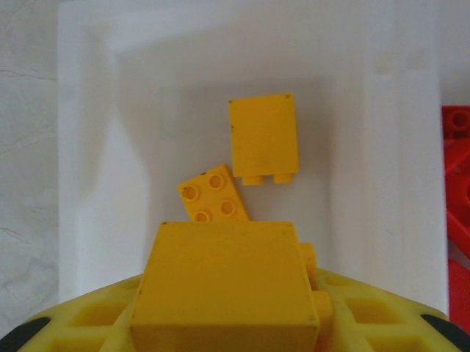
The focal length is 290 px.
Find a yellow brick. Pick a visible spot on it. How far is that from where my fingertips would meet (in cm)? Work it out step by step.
Where the fingertips would meet: at (233, 285), depth: about 9.3 cm
Yellow brick: at (228, 282), depth: about 6.6 cm
Forward = object depth - fingertip depth = 6.6 - 9.3 = -2.7 cm
Right of the fingertips: about -0.1 cm
Down from the fingertips: about -1.1 cm
Straight-line distance = sqrt(forward^2 + right^2 + down^2) = sqrt((-2.7)^2 + (-0.1)^2 + (-1.1)^2) = 2.9 cm
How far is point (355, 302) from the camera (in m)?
0.069
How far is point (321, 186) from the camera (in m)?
0.164
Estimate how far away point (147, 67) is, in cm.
13.9
